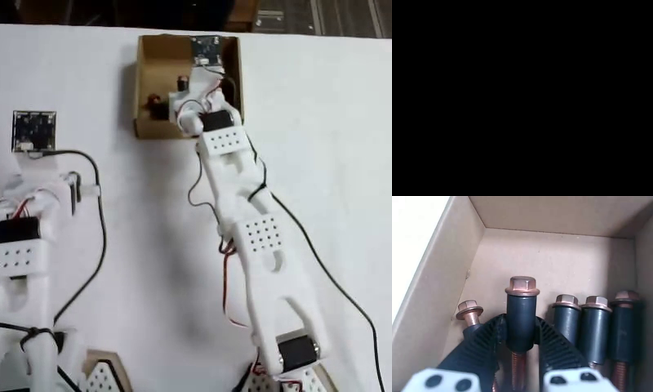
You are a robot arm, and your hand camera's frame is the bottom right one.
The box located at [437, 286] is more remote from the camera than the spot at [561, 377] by 0.061 m.
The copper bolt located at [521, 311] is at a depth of 0.116 m.
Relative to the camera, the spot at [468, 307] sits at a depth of 0.141 m.
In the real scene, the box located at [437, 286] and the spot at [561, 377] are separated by 0.110 m, point to point.
